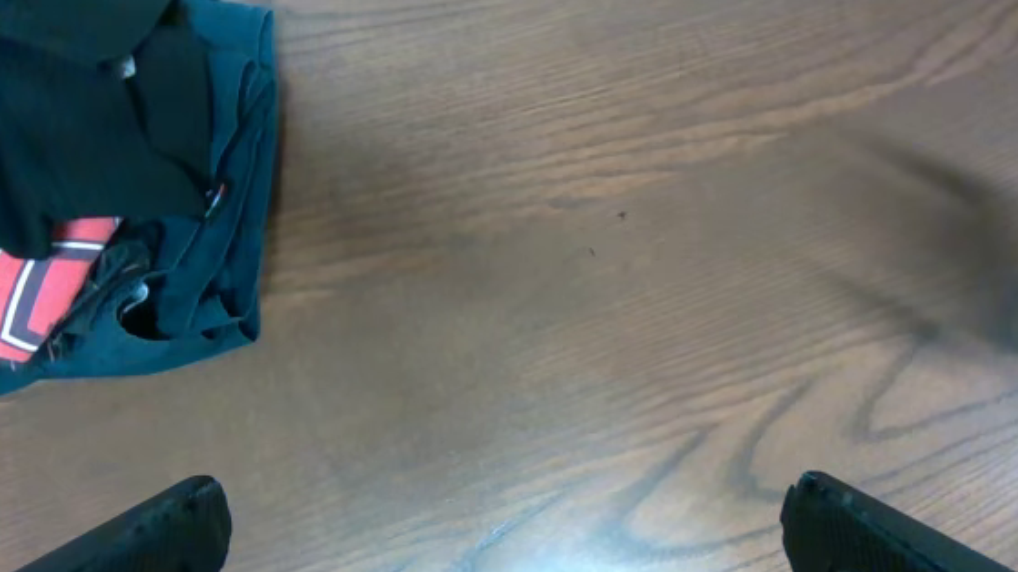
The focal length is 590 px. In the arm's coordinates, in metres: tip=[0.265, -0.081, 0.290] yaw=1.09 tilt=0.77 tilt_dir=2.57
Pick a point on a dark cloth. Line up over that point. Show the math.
Dark cloth: at (61, 141)
Going straight down, the gripper lands at: (464, 491)
Error right in the picture ≈ -0.209 m
Error up in the picture ≈ 0.165 m
Picture right, in the arm's axes = (cos(yaw), sin(yaw)) = (cos(1.09), sin(1.09)) = (0.462, 0.887)
Picture up, in the arm's axes = (-sin(yaw), cos(yaw)) = (-0.887, 0.462)
Move = error right × picture right + error up × picture up = -0.209 × (0.462, 0.887) + 0.165 × (-0.887, 0.462) = (-0.243, -0.109) m
Target = tip + move = (0.265, -0.081) + (-0.243, -0.109) = (0.022, -0.190) m
Length of the move = √((-0.243)² + (-0.109)²) = 0.266 m
Lined up already (within 0.02 m)? 0.266 ≥ 0.02, so no
